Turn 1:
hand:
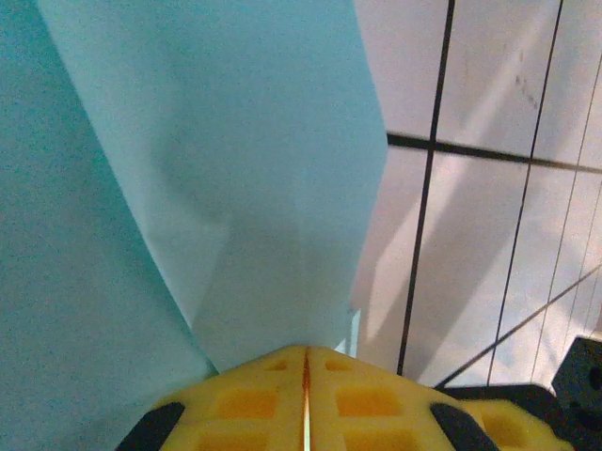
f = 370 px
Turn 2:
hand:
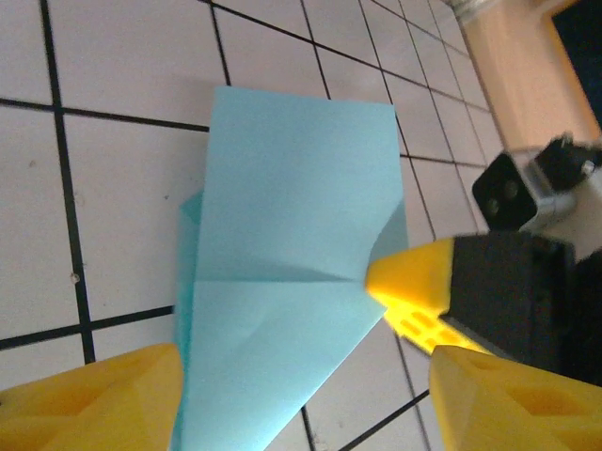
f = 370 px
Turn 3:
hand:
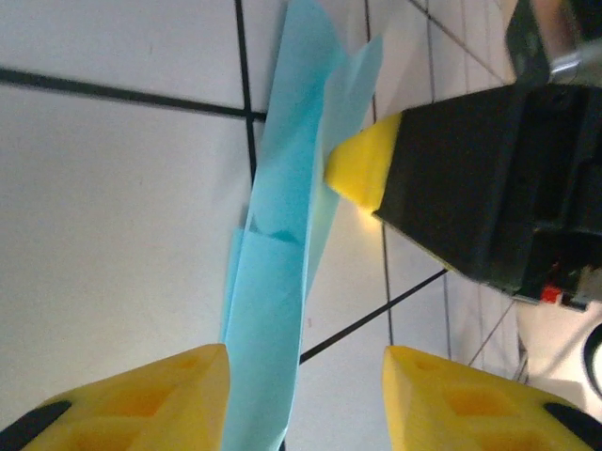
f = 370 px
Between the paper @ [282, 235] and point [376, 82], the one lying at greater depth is point [376, 82].
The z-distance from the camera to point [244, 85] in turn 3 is 0.136 meters.
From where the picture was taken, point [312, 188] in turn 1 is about 0.089 meters away.
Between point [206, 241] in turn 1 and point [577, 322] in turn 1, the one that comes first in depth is point [206, 241] in turn 1.
